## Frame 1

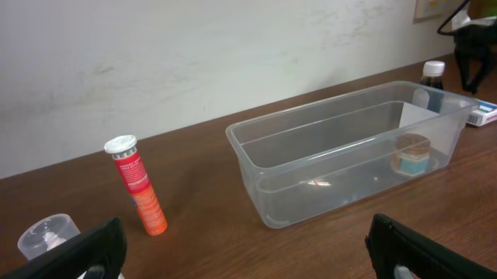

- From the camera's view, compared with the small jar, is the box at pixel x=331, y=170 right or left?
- Left.
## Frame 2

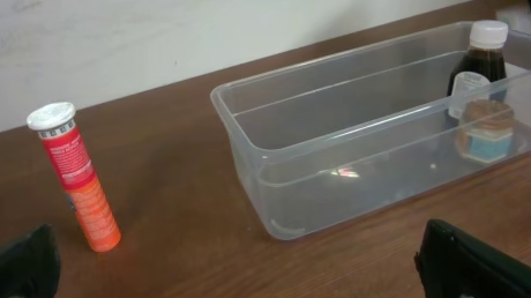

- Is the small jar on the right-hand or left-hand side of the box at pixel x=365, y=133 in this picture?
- Right.
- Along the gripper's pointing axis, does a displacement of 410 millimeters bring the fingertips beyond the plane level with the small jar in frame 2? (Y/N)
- Y.
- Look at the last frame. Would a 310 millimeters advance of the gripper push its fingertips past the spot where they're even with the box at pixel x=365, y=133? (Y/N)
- Y.
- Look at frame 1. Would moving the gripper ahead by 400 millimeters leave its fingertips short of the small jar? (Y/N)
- N.
